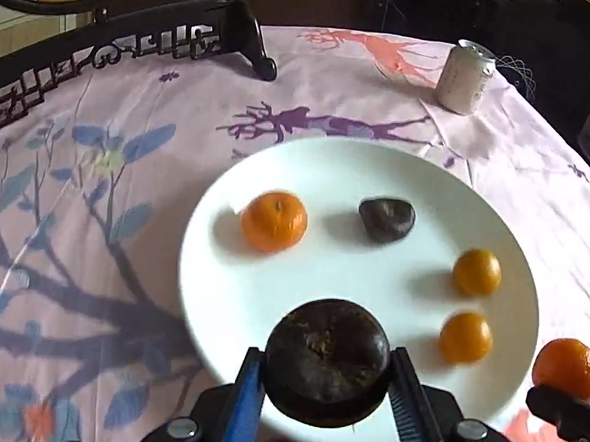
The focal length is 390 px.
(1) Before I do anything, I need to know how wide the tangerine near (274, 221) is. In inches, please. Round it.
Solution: 2in.
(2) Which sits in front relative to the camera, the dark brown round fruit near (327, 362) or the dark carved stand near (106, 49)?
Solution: The dark brown round fruit.
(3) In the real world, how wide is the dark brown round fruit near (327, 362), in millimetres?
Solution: 38mm.
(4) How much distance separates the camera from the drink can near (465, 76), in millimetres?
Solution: 420mm.
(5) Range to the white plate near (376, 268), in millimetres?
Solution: 281mm.
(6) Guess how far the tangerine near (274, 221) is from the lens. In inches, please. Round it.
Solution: 10in.
